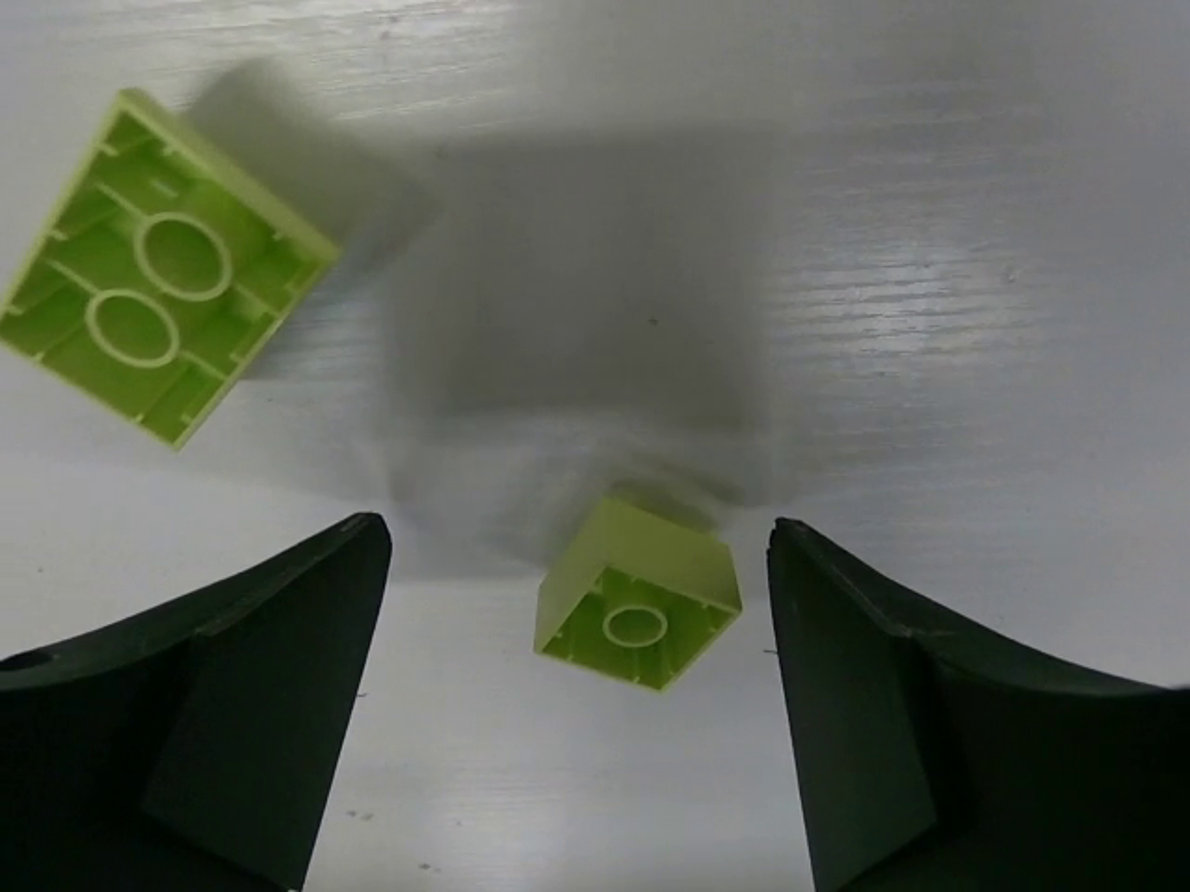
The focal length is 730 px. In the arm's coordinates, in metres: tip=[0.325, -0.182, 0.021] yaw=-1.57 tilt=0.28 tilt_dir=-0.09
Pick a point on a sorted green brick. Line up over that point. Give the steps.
Sorted green brick: pixel (168, 268)
Where the gripper would land: (566, 508)
Error right in the image: about -0.056 m
Error up in the image: about 0.061 m
Image right, in the arm's axes = (cos(yaw), sin(yaw)) = (cos(-1.57), sin(-1.57)) = (0.001, -1.000)
Image up, in the arm's axes = (-sin(yaw), cos(yaw)) = (1.000, 0.001)
Move = error right * image right + error up * image up = -0.056 * (0.001, -1.000) + 0.061 * (1.000, 0.001) = (0.061, 0.056) m
New position = tip + move = (0.325, -0.182) + (0.061, 0.056) = (0.386, -0.126) m
Distance to move = sqrt(0.061^2 + 0.056^2) = 0.083 m
Lined up to begin with (within 0.02 m)? 0.083 >= 0.02, so no
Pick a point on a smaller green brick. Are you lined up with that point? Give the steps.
Smaller green brick: pixel (642, 590)
Where the gripper would land: (566, 508)
Error right in the image: about 0.015 m
Error up in the image: about -0.008 m
Image right, in the arm's axes = (cos(yaw), sin(yaw)) = (cos(-1.57), sin(-1.57)) = (0.001, -1.000)
Image up, in the arm's axes = (-sin(yaw), cos(yaw)) = (1.000, 0.001)
Move = error right * image right + error up * image up = 0.015 * (0.001, -1.000) + (-0.008) * (1.000, 0.001) = (-0.008, -0.015) m
New position = tip + move = (0.325, -0.182) + (-0.008, -0.015) = (0.317, -0.197) m
Distance to move = sqrt((-0.008)^2 + (-0.015)^2) = 0.017 m
Lined up (within 0.02 m)? 0.017 < 0.02, so yes
